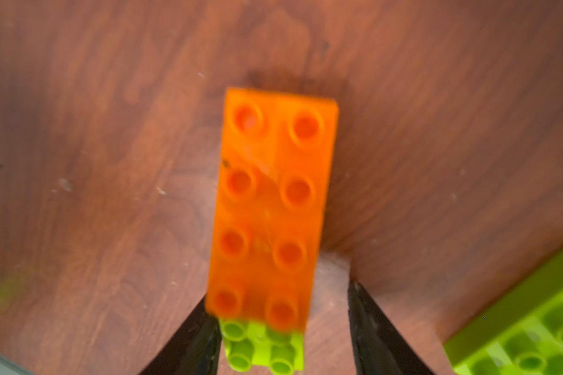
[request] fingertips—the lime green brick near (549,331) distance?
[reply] 87 millimetres.
